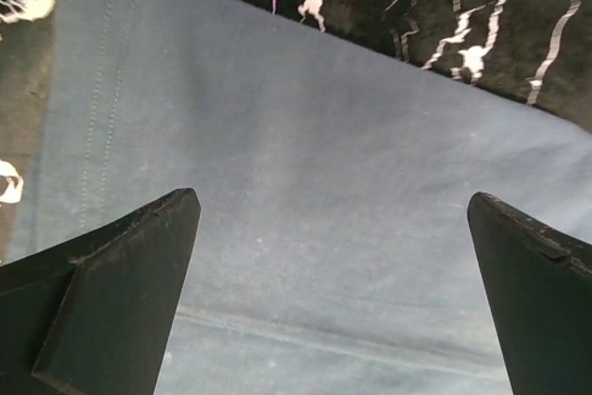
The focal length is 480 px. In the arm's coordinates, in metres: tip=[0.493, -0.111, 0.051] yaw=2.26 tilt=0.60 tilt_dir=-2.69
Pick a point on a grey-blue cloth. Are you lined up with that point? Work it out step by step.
Grey-blue cloth: pixel (333, 310)
Going straight down, the gripper lands at: (318, 163)
Error right in the picture ≈ 0.007 m
Error up in the picture ≈ -0.068 m
Picture right, in the arm's axes = (cos(yaw), sin(yaw)) = (cos(2.26), sin(2.26)) = (-0.636, 0.772)
Picture up, in the arm's axes = (-sin(yaw), cos(yaw)) = (-0.772, -0.636)
Move = error right * picture right + error up * picture up = 0.007 * (-0.636, 0.772) + (-0.068) * (-0.772, -0.636) = (0.048, 0.049) m
Goal = tip + move = (0.493, -0.111) + (0.048, 0.049) = (0.541, -0.062) m
Length of the move = sqrt(0.048^2 + 0.049^2) = 0.069 m
Lined up (within 0.02 m)? 0.069 >= 0.02, so no
